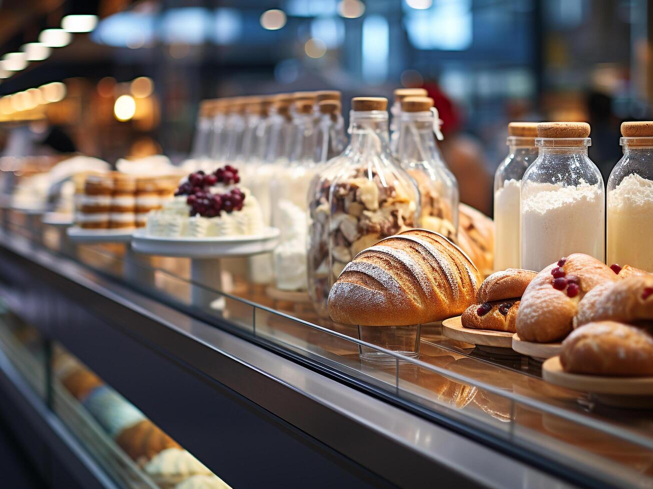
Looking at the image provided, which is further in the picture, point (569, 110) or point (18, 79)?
point (18, 79)

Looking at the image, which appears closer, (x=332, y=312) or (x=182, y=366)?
(x=332, y=312)

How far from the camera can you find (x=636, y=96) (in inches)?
259

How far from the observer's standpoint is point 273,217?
2.12 metres

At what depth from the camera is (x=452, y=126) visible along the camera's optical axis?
17.1 ft

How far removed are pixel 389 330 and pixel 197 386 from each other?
520 millimetres

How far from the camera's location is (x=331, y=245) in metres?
1.61

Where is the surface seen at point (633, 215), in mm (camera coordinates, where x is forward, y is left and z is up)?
(1259, -490, 47)

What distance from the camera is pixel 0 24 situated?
778 centimetres

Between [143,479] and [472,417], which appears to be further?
[143,479]

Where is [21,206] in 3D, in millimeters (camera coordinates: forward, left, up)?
(3924, 1471, 185)

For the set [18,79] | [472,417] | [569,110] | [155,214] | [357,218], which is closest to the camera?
[472,417]

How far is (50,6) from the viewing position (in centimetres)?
532

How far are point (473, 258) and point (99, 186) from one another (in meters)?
1.40

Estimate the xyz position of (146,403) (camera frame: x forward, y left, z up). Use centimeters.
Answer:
(199, 44, -39)

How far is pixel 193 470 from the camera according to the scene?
77.0 inches

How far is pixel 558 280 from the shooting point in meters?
1.11

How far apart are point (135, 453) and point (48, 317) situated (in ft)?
3.40

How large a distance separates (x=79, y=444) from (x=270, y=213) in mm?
1109

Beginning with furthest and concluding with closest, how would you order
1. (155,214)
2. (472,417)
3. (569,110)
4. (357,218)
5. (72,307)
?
(569,110) > (72,307) > (155,214) > (357,218) > (472,417)

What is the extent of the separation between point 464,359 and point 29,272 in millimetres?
2641

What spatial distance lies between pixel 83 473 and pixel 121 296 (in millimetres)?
631

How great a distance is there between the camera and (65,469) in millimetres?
2865
